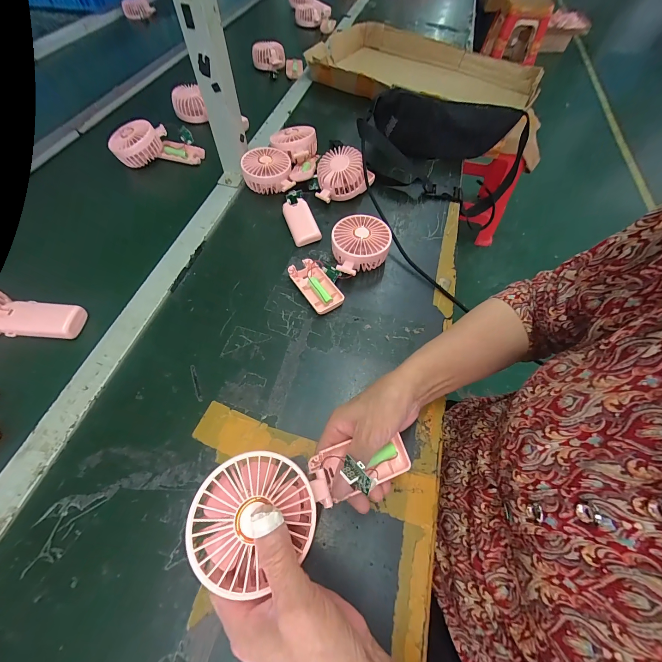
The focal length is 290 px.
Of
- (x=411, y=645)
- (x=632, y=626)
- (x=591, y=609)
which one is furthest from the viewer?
(x=411, y=645)

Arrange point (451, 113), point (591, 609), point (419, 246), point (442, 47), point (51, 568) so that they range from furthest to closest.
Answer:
point (442, 47) → point (451, 113) → point (419, 246) → point (51, 568) → point (591, 609)

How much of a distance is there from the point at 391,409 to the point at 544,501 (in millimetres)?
123

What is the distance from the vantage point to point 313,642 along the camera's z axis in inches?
6.46

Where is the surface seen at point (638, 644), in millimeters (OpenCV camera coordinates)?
(157, 160, 150)

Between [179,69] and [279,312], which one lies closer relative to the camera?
[279,312]

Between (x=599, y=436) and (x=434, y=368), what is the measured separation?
12.5 cm

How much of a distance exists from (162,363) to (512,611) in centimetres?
43.4

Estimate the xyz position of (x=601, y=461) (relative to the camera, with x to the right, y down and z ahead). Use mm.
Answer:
(170, 82, 184)

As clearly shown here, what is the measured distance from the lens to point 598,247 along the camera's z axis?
0.802 feet

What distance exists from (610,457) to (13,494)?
20.08 inches

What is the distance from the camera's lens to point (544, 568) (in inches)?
7.89

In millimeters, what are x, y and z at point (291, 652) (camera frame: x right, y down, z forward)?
(-22, 180, 164)

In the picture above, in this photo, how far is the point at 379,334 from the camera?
394mm

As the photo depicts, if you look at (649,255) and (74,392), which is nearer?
(649,255)

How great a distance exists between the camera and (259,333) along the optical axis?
1.293 ft

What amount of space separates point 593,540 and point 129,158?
0.803 m

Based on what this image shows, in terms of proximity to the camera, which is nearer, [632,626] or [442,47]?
[632,626]

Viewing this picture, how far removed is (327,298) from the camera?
0.409m

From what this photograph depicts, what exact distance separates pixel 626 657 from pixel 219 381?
0.374m

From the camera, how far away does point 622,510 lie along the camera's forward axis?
0.170 meters

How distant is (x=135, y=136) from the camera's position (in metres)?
0.552

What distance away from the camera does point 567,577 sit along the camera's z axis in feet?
0.600
